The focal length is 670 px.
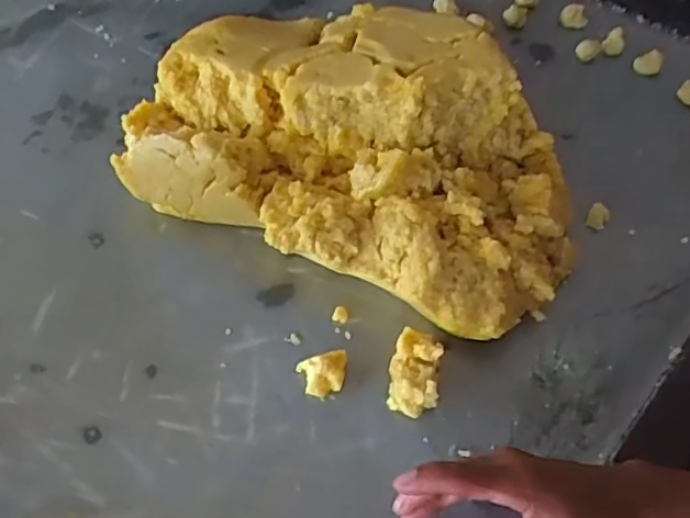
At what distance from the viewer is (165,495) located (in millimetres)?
413

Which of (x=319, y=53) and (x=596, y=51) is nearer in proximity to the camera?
(x=319, y=53)

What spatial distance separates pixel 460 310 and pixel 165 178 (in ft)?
0.774

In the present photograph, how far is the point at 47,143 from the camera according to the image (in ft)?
1.868

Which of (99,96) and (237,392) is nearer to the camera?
(237,392)

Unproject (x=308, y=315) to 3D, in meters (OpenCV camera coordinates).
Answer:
(-0.026, 0.040, 0.482)

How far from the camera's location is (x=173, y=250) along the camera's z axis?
20.25 inches

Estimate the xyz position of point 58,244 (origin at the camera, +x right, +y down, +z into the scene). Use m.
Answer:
(-0.220, -0.011, 0.512)

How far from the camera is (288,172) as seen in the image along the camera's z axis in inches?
20.17

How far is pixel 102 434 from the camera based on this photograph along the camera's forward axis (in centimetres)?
43.2

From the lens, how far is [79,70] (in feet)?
2.057

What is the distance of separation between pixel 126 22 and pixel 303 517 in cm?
51.7

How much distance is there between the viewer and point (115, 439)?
43.2 centimetres

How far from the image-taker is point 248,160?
0.495 metres

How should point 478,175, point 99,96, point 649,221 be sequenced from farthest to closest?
point 99,96 > point 649,221 > point 478,175

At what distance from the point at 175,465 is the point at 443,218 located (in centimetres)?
24.2

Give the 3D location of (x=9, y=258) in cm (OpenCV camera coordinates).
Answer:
(-25.4, 0.0, 50.2)

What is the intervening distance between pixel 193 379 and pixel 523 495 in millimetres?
228

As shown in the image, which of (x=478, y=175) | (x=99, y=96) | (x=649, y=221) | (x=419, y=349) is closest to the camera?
(x=419, y=349)

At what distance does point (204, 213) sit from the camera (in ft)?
1.682

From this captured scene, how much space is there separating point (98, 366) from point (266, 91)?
0.230m

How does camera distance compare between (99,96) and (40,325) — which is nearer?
(40,325)

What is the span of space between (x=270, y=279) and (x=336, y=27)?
21.0 centimetres
